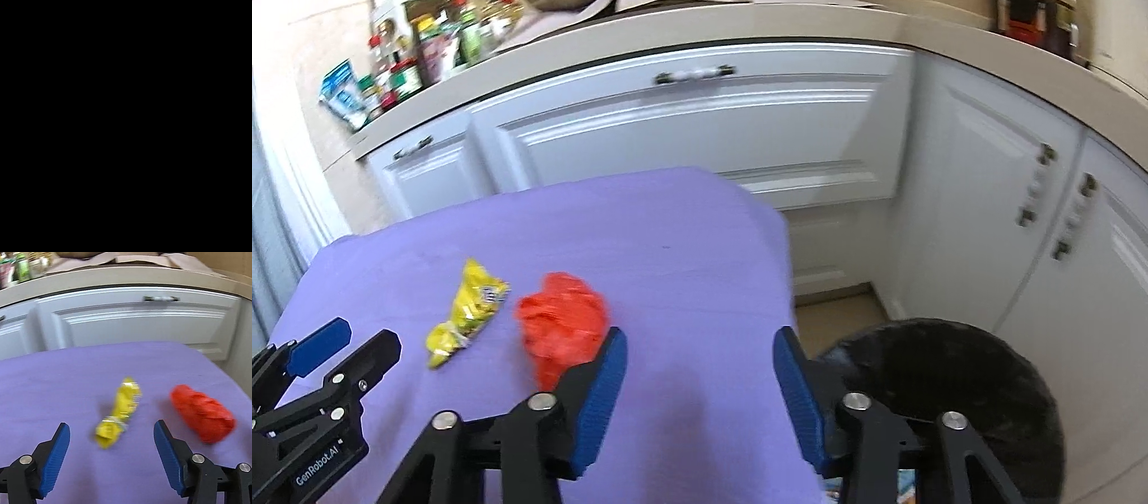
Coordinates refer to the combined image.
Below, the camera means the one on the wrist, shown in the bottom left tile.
Operator: the depth at the purple tablecloth at pixel (26, 397)? Answer in a sentence.
Robot: The depth is 238 mm.
Operator: What's the length of the vector from the crumpled yellow wrapper at pixel (119, 415) to the spot at (32, 477)? Answer in a sentence.
Robot: That's roughly 136 mm.
Operator: Estimate how far from the lens the spot at (75, 439) is. Tell me briefly.
Robot: Maybe 183 mm.
